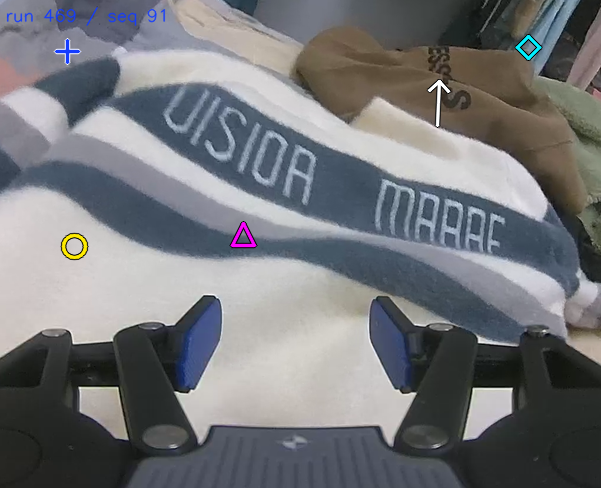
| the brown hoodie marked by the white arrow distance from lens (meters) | 0.572 |
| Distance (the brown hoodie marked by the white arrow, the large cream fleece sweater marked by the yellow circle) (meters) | 0.525 |
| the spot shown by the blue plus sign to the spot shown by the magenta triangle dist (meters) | 0.386 |
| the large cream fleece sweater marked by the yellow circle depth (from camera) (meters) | 0.225 |
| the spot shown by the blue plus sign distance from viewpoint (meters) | 0.467 |
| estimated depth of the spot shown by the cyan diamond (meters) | 1.474 |
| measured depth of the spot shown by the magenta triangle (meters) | 0.298 |
